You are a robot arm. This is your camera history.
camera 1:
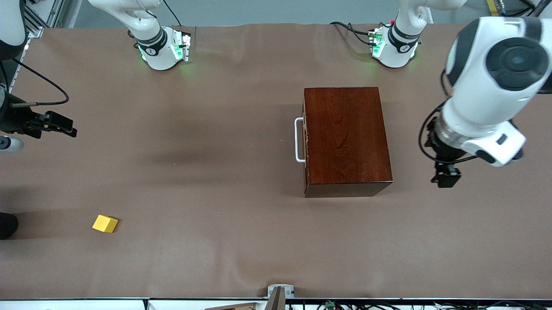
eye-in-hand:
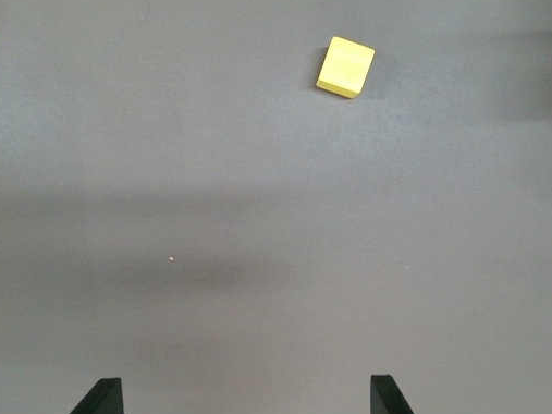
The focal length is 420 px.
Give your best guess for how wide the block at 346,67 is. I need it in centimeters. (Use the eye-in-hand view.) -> To grasp the block at 346,67, the gripper must open about 5.0 cm.
